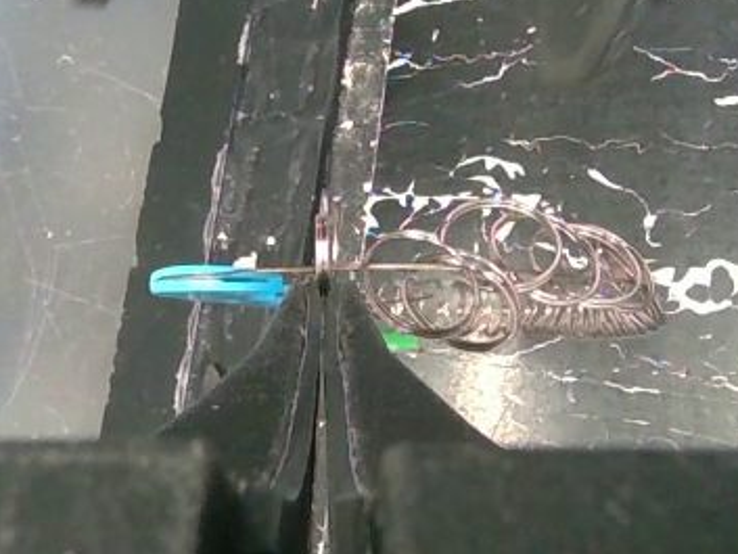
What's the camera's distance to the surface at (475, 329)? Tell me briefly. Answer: That's 427 millimeters.
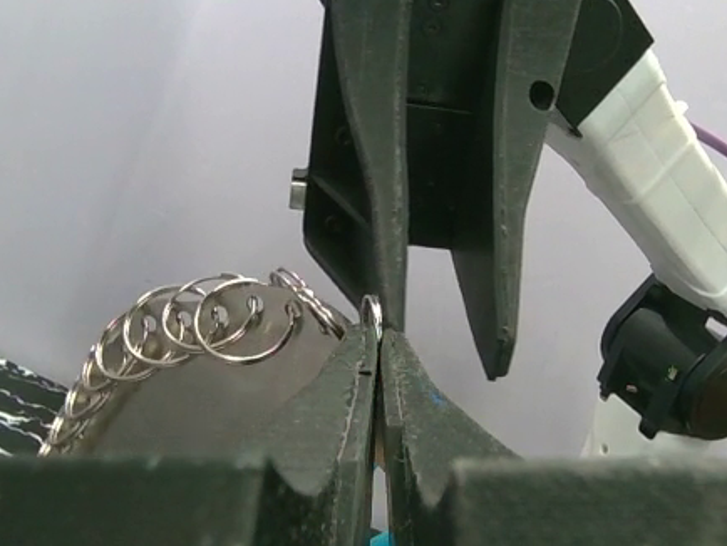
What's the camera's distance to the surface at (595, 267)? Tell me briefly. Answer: That's 726 millimeters.
